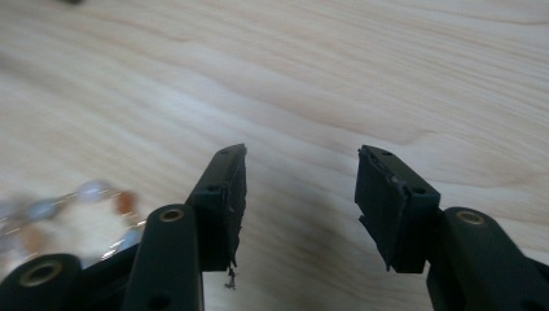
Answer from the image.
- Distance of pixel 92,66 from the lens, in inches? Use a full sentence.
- Looking through the camera, pixel 92,66 is about 5.7 in away.
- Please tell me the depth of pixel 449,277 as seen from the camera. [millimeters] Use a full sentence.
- The z-distance from the camera to pixel 449,277 is 61 mm.
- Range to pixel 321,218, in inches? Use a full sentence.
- Pixel 321,218 has a depth from the camera of 4.8 in.
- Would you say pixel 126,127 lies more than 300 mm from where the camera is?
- No.
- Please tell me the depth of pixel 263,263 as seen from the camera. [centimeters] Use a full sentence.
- Measured from the camera, pixel 263,263 is 11.5 cm away.
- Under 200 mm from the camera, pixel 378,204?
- Yes.
